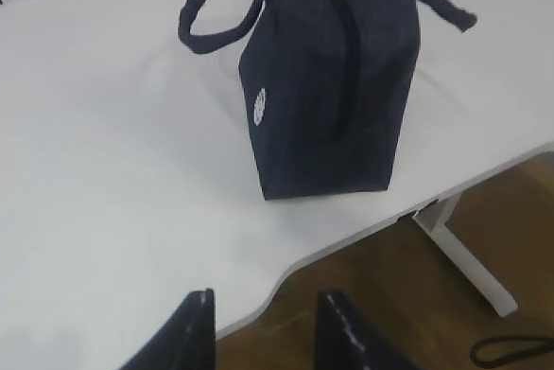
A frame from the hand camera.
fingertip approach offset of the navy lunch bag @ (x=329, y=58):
24.7 cm
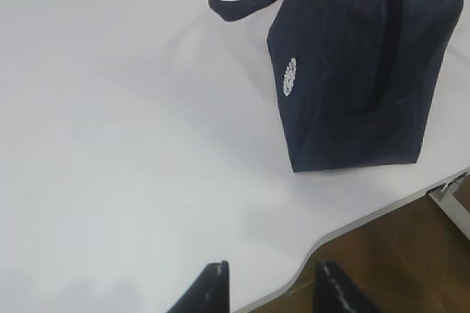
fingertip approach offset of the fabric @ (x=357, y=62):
21.0 cm
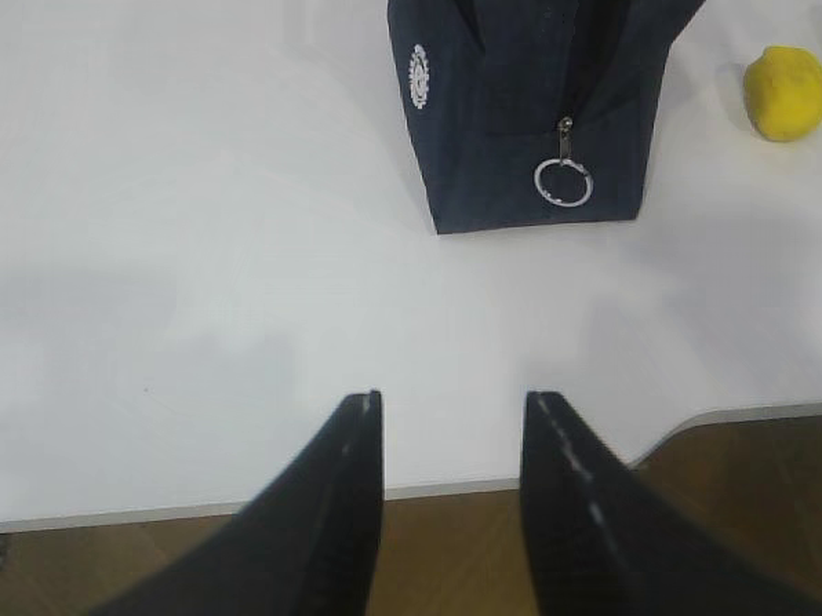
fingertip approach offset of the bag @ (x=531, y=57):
22.2 cm
